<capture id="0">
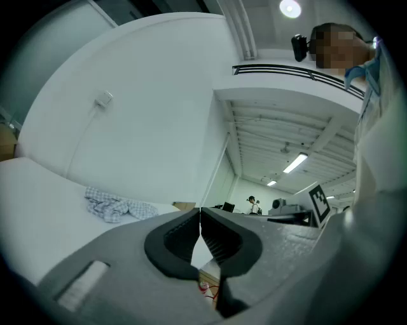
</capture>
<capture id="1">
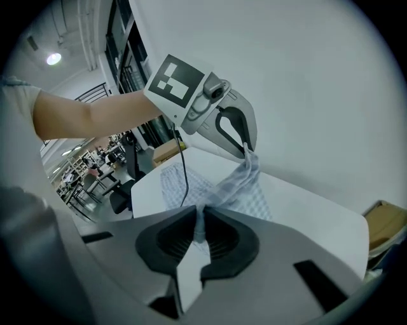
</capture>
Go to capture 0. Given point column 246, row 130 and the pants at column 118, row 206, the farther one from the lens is point column 246, row 130.
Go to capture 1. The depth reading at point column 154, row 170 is 71.4 centimetres.
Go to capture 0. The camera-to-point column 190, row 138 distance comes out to 114.5 centimetres.
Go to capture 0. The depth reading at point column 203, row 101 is 116.3 centimetres.
